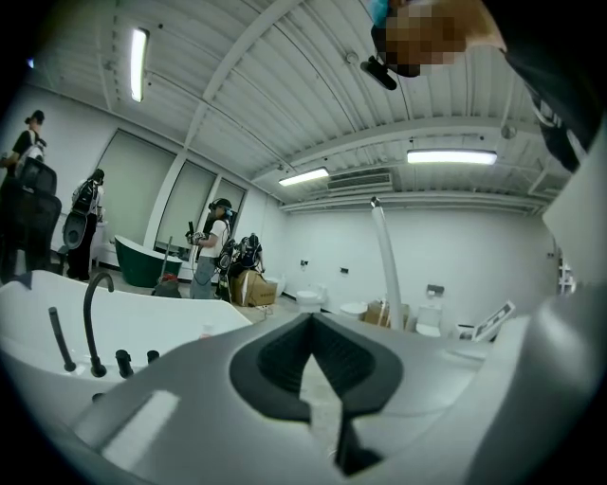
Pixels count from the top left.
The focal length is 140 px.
Which sits closer to the camera, the surface at x=336, y=166 or the surface at x=371, y=214, in this frame?
A: the surface at x=371, y=214
B: the surface at x=336, y=166
=> B: the surface at x=336, y=166
Which sits closer to the camera, the surface at x=377, y=216 or the surface at x=206, y=198, in this frame?
A: the surface at x=206, y=198
B: the surface at x=377, y=216
=> B: the surface at x=377, y=216
Which sits closer to the camera, the surface at x=288, y=281 or the surface at x=387, y=204, in this frame?
A: the surface at x=387, y=204
B: the surface at x=288, y=281
=> A: the surface at x=387, y=204
